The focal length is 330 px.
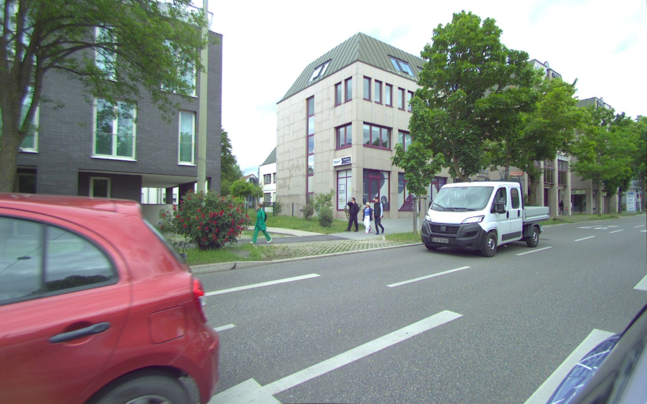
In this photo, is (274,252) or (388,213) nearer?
(274,252)

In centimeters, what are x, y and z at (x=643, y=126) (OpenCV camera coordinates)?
(4128, -881, 4265)

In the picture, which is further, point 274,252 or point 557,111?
point 557,111

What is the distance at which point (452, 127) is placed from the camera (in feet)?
58.3

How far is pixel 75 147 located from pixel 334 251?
12.4 m

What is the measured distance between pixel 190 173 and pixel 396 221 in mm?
13125

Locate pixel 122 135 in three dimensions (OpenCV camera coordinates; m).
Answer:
(-9.13, -2.82, 15.53)

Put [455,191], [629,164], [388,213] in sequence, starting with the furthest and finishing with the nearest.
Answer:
[629,164] > [388,213] > [455,191]

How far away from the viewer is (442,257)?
8936 millimetres

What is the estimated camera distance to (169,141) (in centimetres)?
1645

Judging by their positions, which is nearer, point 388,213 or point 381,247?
point 381,247

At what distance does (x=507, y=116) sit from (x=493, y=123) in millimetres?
1497

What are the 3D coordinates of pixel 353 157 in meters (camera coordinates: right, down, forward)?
(2.44, -2.84, 23.97)

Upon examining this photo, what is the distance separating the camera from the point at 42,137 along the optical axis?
13.6m

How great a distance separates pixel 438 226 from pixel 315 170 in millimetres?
18556

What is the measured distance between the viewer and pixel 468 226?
9.29m

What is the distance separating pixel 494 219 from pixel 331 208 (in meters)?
12.9

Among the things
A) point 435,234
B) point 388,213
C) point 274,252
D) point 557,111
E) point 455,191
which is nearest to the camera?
point 274,252

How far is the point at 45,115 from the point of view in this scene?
13738 millimetres

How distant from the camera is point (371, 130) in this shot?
24877 mm

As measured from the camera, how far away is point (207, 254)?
25.4 feet

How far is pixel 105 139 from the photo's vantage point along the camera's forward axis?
1514 cm

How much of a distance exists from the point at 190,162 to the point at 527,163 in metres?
23.9
